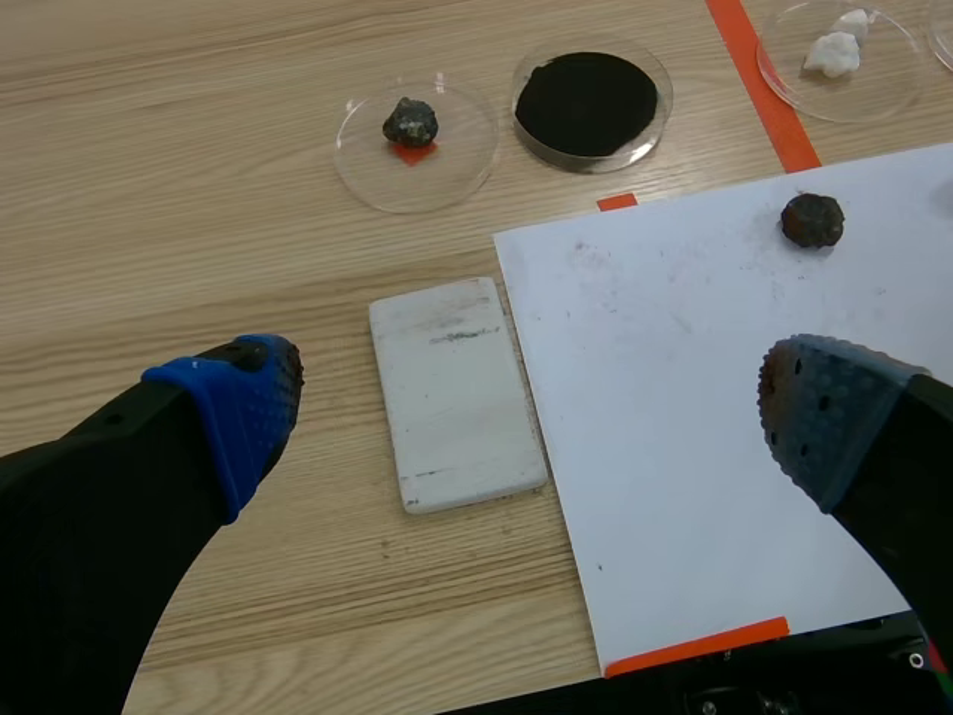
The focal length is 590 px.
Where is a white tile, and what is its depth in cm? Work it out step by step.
Location: (454, 393)
Opposite edges: (431, 288), (477, 501)
Size in pixels = sqrt((477 - 431)^2 + (501 - 288)^2) = 218 px
True size ≈ 10.1 cm
Distance = focal length * true size / size in pixels = 590 * 10.1 / 218 = 27.3 cm
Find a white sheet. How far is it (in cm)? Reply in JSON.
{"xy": [715, 374], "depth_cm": 27.0}
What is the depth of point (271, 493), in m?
0.261
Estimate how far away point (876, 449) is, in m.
0.079
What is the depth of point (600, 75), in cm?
33.3
